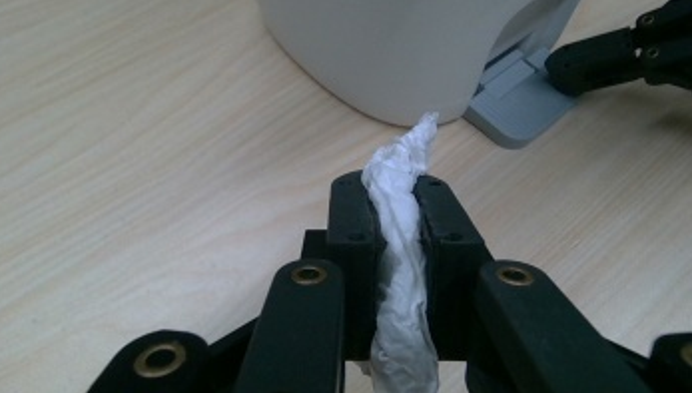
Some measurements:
What depth does the camera see the spot at (84, 62) at in cm?
Answer:
28.2 cm
What's the camera depth reading for the crumpled white tissue located at (403, 248) in cm?
Answer:
8.9 cm
What is the direct line distance between the spot at (176, 178) and the crumpled white tissue located at (403, 248) in cm?
Answer:
18.0 cm
What is the true 3D distance from the spot at (453, 226) to the spot at (278, 320) in cm?
Answer:
3.9 cm
What distance is the spot at (278, 320) from the camera at in cm?
Answer:
6.3 cm
Which one is less deep in the scene, the spot at (453, 226) or the spot at (481, 180)?
Answer:
the spot at (453, 226)
Out of the spot at (176, 178) and the spot at (92, 360), which one is the farther away?
Answer:
the spot at (176, 178)
